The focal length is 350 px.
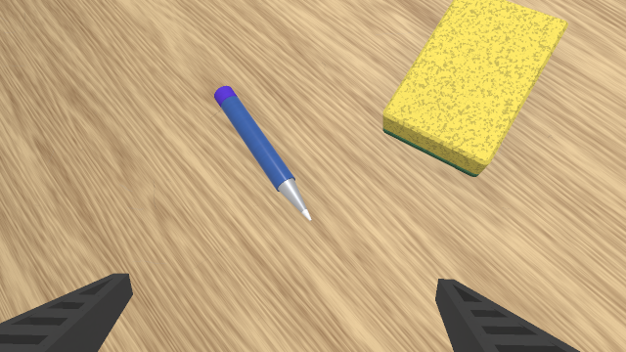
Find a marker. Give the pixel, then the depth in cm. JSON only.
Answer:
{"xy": [260, 147], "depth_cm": 25.3}

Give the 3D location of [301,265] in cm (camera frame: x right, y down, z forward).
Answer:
(-0.8, 6.1, 24.1)

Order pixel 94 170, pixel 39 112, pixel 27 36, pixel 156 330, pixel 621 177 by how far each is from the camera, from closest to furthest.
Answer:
pixel 621 177
pixel 156 330
pixel 94 170
pixel 39 112
pixel 27 36

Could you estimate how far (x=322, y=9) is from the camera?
0.295m

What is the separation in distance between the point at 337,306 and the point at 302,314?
0.024 m

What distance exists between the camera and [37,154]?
1.014ft

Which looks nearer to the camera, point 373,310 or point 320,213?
point 373,310

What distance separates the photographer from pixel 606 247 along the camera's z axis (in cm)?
21.0

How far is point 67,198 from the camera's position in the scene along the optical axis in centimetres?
29.1

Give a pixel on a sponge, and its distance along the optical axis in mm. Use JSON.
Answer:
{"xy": [471, 81], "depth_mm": 222}

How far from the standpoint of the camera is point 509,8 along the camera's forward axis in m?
0.231

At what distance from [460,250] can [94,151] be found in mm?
296

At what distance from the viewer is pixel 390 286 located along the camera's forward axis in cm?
22.6

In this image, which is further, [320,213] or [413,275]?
[320,213]

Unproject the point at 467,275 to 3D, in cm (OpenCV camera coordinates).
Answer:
(9.6, 6.2, 22.0)

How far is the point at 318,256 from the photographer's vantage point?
9.45 inches

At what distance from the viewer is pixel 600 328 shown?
0.656 ft

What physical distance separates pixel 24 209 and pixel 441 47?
351 mm

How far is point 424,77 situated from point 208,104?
0.169 metres
